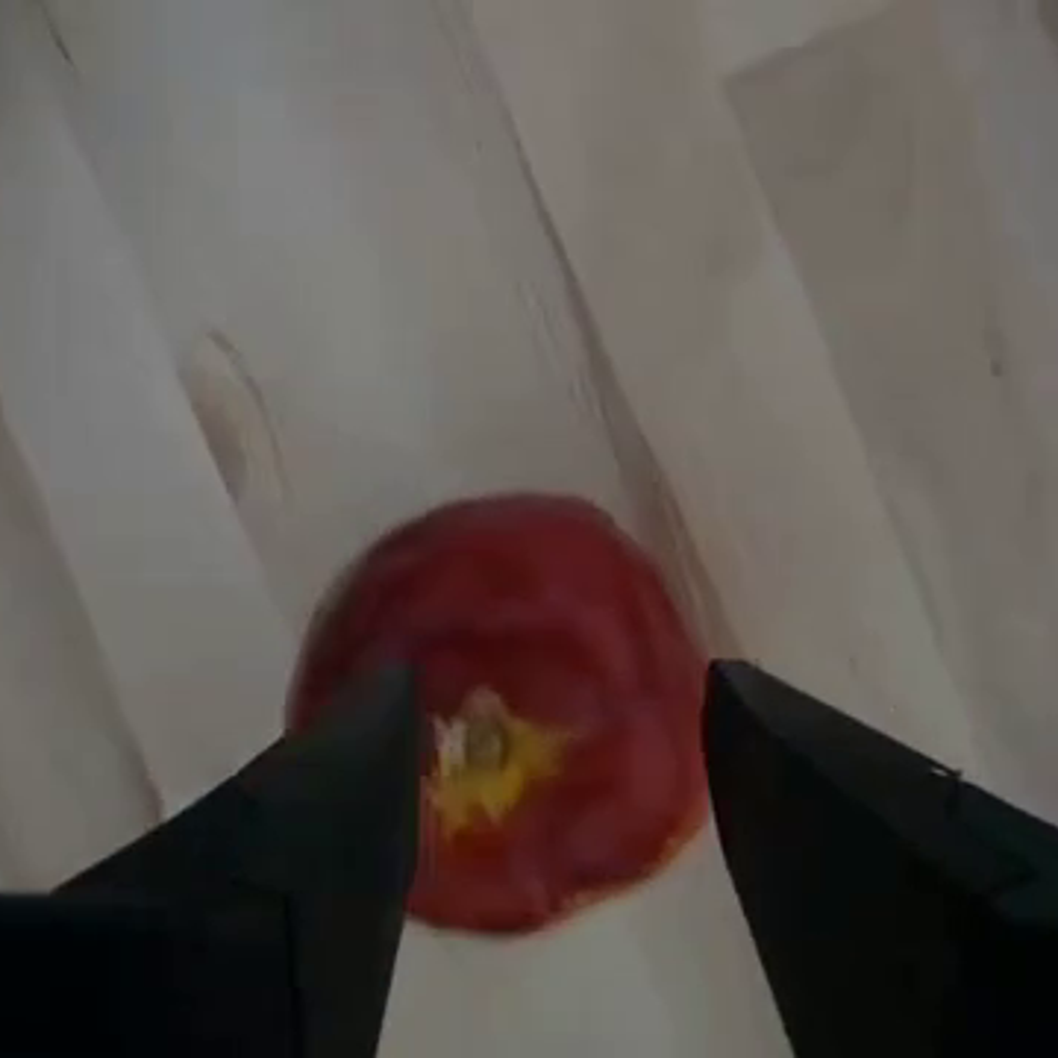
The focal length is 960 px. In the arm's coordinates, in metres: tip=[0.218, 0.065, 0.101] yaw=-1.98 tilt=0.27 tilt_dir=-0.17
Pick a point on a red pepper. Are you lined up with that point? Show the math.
Red pepper: at (509, 598)
Where the gripper would land: (569, 636)
Error right in the picture ≈ -0.009 m
Error up in the picture ≈ 0.006 m
Picture right, in the arm's axes = (cos(yaw), sin(yaw)) = (cos(-1.98), sin(-1.98)) = (-0.398, -0.917)
Picture up, in the arm's axes = (-sin(yaw), cos(yaw)) = (0.917, -0.398)
Move = error right × picture right + error up × picture up = -0.009 × (-0.398, -0.917) + 0.006 × (0.917, -0.398) = (0.009, 0.006) m
Goal = tip + move = (0.218, 0.065) + (0.009, 0.006) = (0.227, 0.071) m
Distance to move = √(0.009² + 0.006²) = 0.011 m
Lined up (within 0.02 m)? 0.011 < 0.02, so yes
